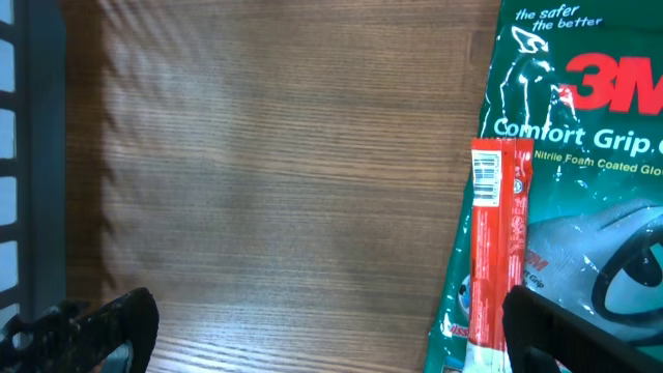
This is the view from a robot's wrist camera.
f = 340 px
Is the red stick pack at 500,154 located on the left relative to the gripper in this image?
no
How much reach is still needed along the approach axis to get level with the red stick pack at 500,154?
Roughly 0.109 m.
